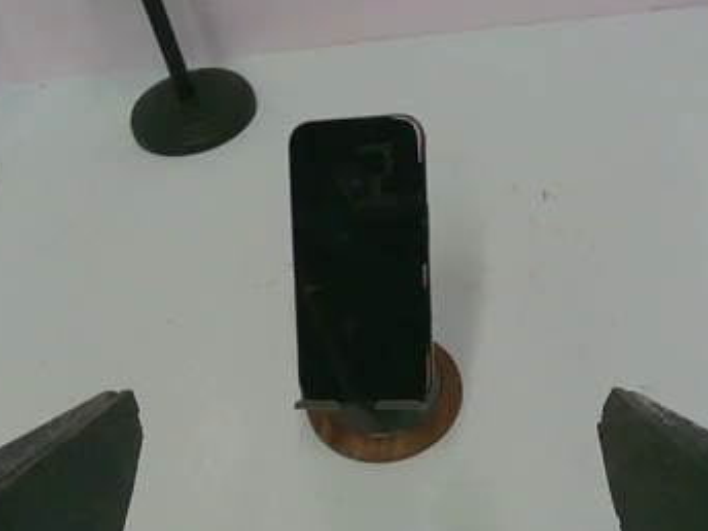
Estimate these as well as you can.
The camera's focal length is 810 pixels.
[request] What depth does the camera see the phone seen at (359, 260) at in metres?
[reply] 0.411 meters or so.
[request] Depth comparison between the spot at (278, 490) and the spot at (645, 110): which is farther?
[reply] The spot at (645, 110) is further away.
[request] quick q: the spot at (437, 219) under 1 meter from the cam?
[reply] yes
